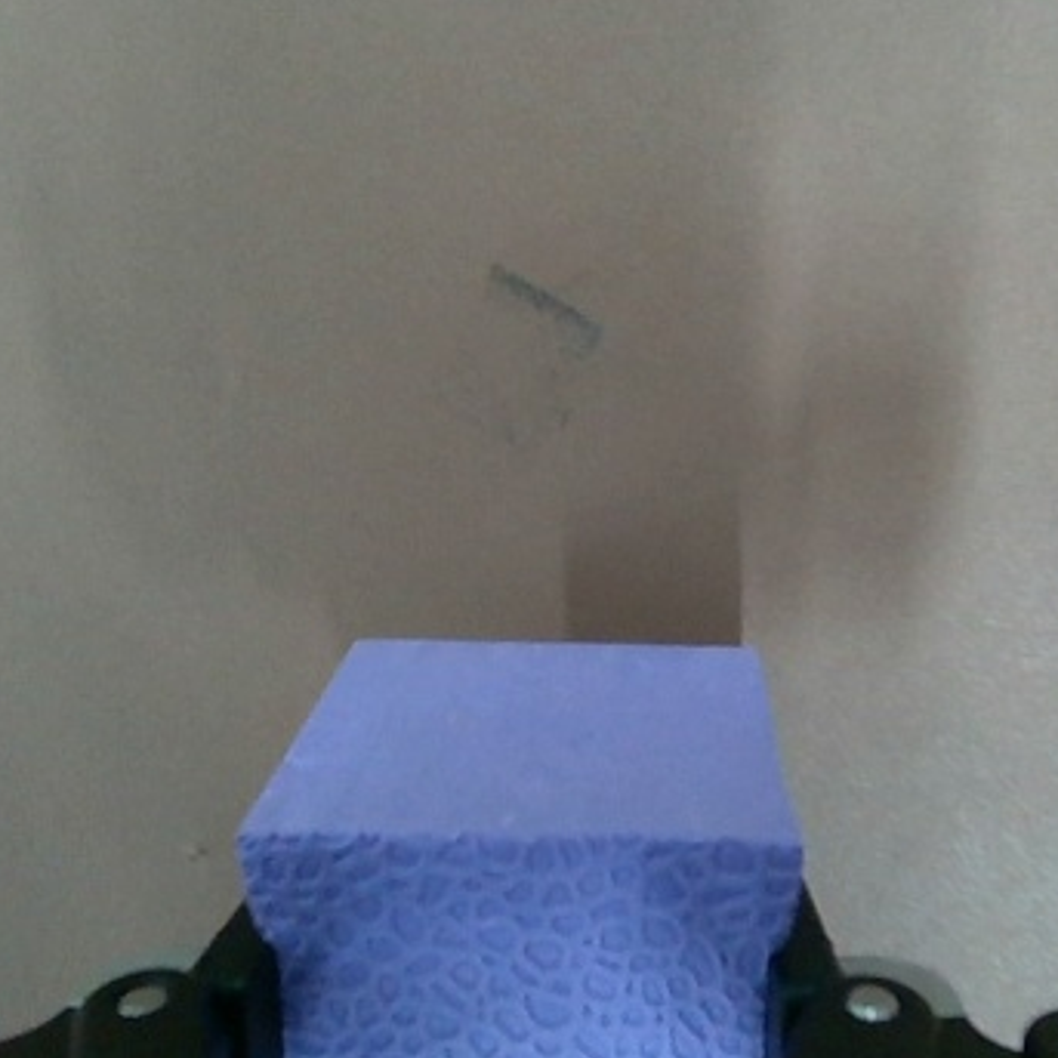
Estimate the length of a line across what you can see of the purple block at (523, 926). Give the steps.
True span ≈ 5.7 cm
Edges: (260, 926), (788, 926)
Span in pixels = 788 - 260 = 528 px
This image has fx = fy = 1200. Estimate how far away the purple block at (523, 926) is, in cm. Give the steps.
Distance = focal length × true span / span in pixels = 1200 × 5.7 / 528 = 13.0 cm
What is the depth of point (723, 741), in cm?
14.6
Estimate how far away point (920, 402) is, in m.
0.178
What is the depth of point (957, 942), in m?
0.196
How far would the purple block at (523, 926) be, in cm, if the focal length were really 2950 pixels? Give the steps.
Distance = focal length × true span / span in pixels = 2950 × 5.7 / 528 = 31.8 cm
